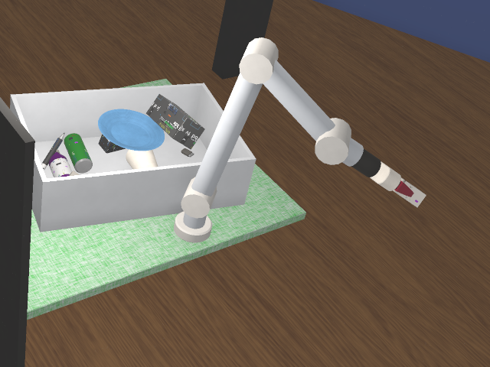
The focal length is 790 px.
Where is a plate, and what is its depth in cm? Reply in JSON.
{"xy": [131, 130], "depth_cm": 229.2}
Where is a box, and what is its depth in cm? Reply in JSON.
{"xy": [175, 121], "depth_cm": 222.4}
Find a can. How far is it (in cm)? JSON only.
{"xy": [78, 153], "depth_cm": 228.1}
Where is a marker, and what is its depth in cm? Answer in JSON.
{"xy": [52, 151], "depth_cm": 226.5}
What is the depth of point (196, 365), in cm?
293.7
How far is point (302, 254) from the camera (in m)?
3.542
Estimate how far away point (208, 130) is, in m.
2.481
